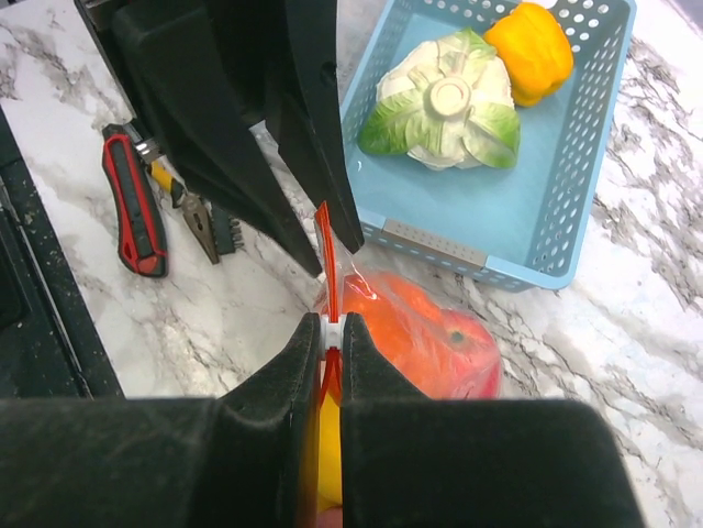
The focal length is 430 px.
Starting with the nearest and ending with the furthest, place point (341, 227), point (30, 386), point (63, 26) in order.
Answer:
1. point (341, 227)
2. point (30, 386)
3. point (63, 26)

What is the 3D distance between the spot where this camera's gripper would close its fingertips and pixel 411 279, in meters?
0.253

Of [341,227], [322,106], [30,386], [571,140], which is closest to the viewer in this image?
[322,106]

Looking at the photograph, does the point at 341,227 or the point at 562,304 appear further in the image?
the point at 562,304

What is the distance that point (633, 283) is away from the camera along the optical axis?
1.322 feet

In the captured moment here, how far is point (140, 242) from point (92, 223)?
0.062 meters

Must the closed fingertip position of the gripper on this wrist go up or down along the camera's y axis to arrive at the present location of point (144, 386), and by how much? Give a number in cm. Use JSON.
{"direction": "down", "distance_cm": 8.2}

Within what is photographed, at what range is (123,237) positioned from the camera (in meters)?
0.379

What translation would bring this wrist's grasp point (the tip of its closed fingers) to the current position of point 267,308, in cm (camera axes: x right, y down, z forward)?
(-7.1, 1.8, 23.4)

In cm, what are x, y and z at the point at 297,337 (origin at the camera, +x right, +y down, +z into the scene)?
(-1.6, 1.9, 11.9)

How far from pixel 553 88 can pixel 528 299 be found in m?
0.205

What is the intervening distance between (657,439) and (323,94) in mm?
403

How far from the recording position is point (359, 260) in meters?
0.398

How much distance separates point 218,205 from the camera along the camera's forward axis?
0.202 meters

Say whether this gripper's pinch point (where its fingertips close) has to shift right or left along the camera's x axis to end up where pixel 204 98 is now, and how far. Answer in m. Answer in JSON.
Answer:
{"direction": "left", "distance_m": 0.040}

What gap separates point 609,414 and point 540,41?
33.6 cm

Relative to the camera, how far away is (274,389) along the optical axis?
83mm

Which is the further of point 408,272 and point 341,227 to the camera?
point 408,272

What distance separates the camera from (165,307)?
1.246 ft

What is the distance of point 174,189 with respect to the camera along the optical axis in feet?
1.299

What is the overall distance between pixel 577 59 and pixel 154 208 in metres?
0.451

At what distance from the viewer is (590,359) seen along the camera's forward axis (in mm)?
383

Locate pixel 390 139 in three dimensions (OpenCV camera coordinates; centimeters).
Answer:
(3.2, -11.3, 38.3)

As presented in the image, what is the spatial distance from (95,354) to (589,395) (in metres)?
0.432

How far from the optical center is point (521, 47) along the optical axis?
0.387 metres

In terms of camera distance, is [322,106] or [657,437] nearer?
[322,106]

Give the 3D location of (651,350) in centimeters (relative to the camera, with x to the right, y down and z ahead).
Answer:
(27.0, 7.6, 38.7)
